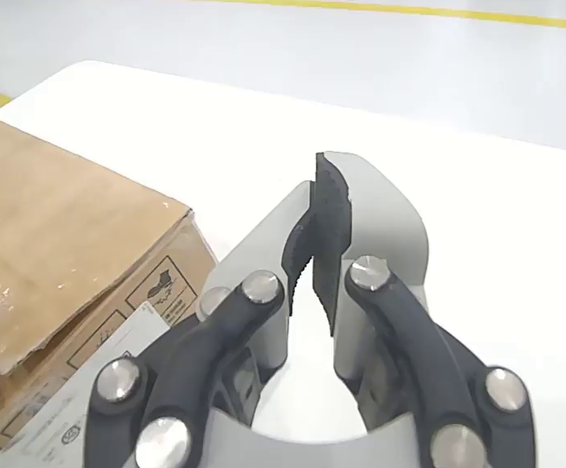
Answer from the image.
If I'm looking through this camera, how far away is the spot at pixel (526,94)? 4.6 ft
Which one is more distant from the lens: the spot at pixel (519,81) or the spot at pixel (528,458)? The spot at pixel (519,81)
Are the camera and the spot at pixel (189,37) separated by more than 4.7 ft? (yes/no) Yes
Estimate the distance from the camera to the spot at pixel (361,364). 0.3 ft
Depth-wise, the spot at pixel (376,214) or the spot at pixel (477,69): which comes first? The spot at pixel (376,214)
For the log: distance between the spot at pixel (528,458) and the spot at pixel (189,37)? 8.5 ft
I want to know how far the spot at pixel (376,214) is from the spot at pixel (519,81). 5.8 ft
